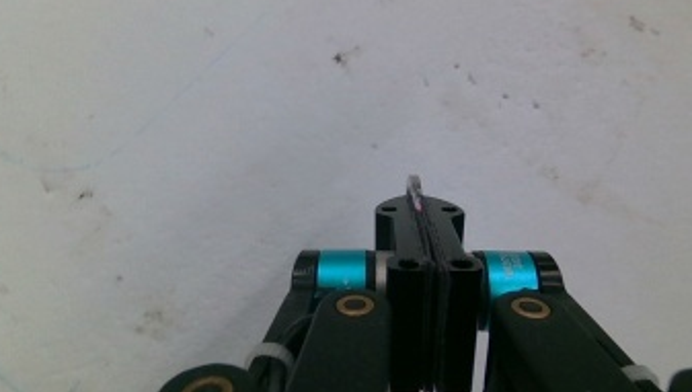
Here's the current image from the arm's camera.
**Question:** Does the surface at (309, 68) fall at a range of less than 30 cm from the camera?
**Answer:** yes

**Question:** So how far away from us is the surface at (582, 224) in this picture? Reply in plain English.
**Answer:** From where the picture was taken, the surface at (582, 224) is about 17.4 cm away.

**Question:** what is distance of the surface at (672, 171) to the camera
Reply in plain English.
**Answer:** The camera sees the surface at (672, 171) at a depth of 18.5 cm.

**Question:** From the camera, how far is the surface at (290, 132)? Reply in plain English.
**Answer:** From the lens, the surface at (290, 132) is about 18.2 cm away.

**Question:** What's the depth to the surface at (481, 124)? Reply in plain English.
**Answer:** The distance between the lens and the surface at (481, 124) is 18.8 cm.

